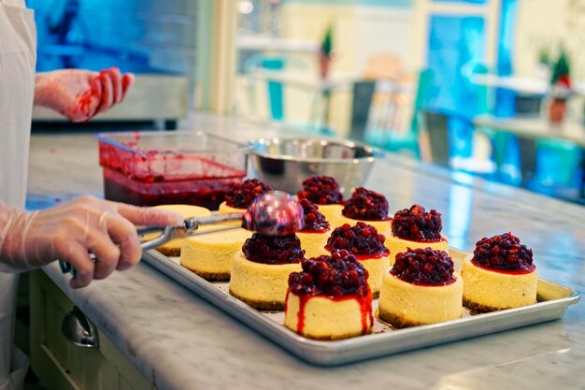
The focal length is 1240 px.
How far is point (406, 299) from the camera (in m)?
1.168
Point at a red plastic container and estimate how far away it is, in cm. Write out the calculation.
Pixel: (169, 167)
Opposite edges: (100, 164), (246, 169)
Span in the image = √((246 - 100)² + (169 - 164)²) = 146 px
Physical span ≈ 18.1 cm
Depth = focal length × physical span / span in the image = 1240 × 18.1 / 146 = 153.7 cm
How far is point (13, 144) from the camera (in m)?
1.371
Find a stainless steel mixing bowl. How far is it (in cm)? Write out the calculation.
Pixel: (311, 162)
Opposite edges: (249, 159), (381, 155)
Span in the image = √((381 - 249)² + (159 - 155)²) = 132 px
Physical span ≈ 16.9 cm
Depth = focal length × physical span / span in the image = 1240 × 16.9 / 132 = 158.8 cm
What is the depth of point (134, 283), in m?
1.283
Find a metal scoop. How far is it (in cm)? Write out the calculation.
Pixel: (253, 219)
Opposite edges: (59, 262), (302, 208)
Span in the image = √((302 - 59)² + (262 - 208)²) = 249 px
Physical span ≈ 24.4 cm
Depth = focal length × physical span / span in the image = 1240 × 24.4 / 249 = 121.5 cm
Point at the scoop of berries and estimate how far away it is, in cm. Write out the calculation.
Pixel: (331, 276)
Opposite edges: (289, 279), (367, 274)
Span in the image = √((367 - 289)² + (279 - 274)²) = 78 px
Physical span ≈ 7.2 cm
Depth = focal length × physical span / span in the image = 1240 × 7.2 / 78 = 114.5 cm
